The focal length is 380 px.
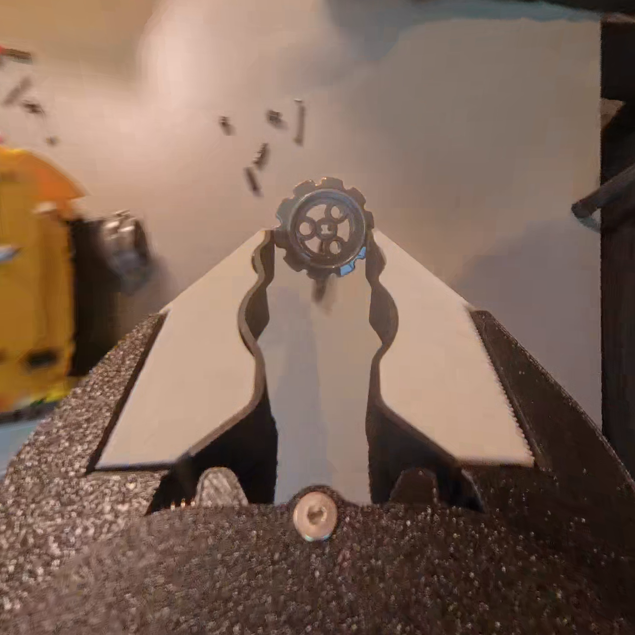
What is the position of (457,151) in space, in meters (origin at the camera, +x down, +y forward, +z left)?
(-0.124, 0.262, -0.103)

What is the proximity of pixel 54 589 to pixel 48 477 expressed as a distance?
0.019 m

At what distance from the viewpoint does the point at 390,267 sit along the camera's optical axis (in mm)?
111

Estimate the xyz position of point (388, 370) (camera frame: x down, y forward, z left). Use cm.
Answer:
(1.0, 8.0, -1.5)

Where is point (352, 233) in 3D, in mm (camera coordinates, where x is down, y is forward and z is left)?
(-36, 152, -15)

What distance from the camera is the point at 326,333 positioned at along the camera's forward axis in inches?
9.36

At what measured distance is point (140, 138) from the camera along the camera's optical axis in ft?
0.814

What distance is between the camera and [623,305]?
0.772ft

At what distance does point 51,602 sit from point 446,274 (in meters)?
0.239

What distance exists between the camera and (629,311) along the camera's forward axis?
0.230m

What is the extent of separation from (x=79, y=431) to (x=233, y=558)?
0.124ft

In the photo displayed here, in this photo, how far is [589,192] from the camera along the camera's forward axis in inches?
10.39

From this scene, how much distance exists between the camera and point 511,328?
24.6 centimetres

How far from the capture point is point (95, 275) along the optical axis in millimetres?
210

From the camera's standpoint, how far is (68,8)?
25.9 centimetres
